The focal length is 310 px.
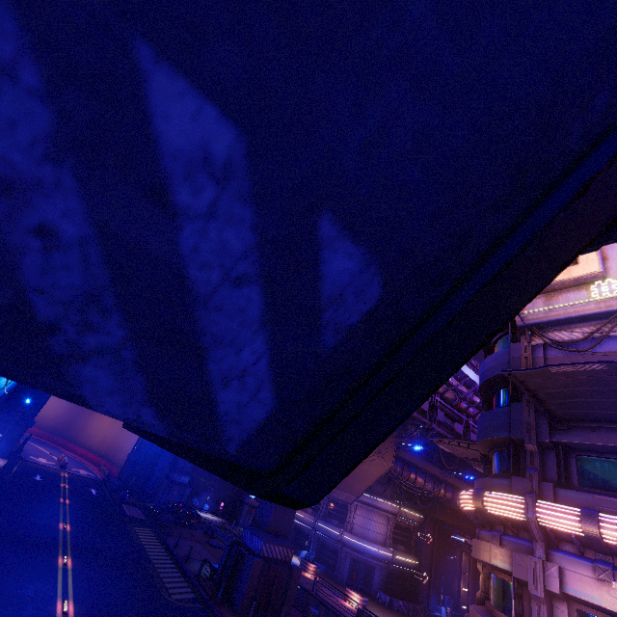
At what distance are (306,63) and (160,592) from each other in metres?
25.6

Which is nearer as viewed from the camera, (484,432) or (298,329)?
(298,329)

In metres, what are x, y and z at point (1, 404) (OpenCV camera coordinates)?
(-33.44, 10.45, 33.59)

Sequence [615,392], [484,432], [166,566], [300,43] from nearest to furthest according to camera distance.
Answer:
[300,43] < [615,392] < [484,432] < [166,566]

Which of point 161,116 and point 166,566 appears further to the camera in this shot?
point 166,566

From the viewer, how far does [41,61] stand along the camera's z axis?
18.7 inches

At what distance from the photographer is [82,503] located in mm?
28812

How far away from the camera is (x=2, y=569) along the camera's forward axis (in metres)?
14.5

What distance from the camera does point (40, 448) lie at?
4875 centimetres

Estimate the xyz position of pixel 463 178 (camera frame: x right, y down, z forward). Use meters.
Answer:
(0.35, -0.29, 0.70)

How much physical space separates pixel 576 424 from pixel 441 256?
49.8 feet

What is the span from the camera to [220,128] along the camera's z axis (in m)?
0.56

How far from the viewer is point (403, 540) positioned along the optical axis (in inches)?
1467

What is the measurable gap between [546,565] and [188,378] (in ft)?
49.7

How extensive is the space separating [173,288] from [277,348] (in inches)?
11.1

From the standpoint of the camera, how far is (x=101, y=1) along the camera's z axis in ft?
1.52

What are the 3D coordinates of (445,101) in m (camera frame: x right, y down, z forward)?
(0.28, -0.42, 0.62)

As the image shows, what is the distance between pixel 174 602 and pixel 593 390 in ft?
75.2

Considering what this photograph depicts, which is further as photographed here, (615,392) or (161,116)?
(615,392)

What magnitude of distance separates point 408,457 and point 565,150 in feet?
105

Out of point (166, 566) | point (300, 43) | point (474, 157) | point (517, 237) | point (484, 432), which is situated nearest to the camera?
point (300, 43)

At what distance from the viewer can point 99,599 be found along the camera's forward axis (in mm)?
15008

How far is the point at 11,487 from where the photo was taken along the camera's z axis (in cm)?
2606
